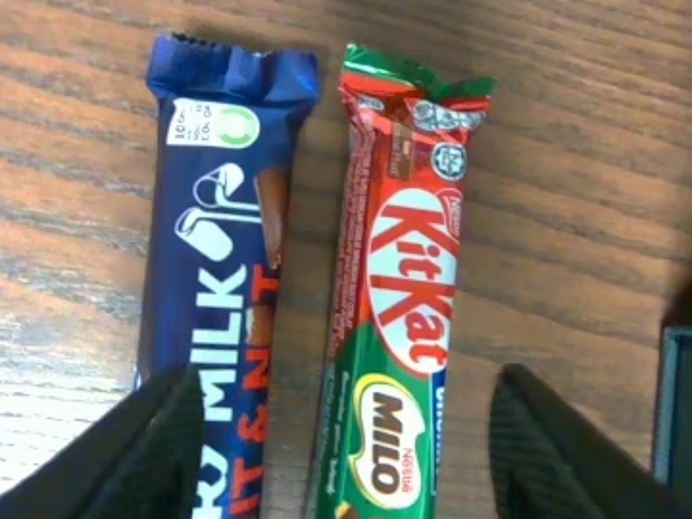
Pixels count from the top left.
A lid slides in horizontally and hides the KitKat bar at (416,116) only after hiding the blue chocolate bar at (235,95). From which side of the image does it enter: left or right?
1: left
2: right
Answer:
1
Someone named the side of the KitKat bar at (416,116) that the blue chocolate bar at (235,95) is on and got it right. Which side did they name, right or left?
1: left
2: right
Answer:
1
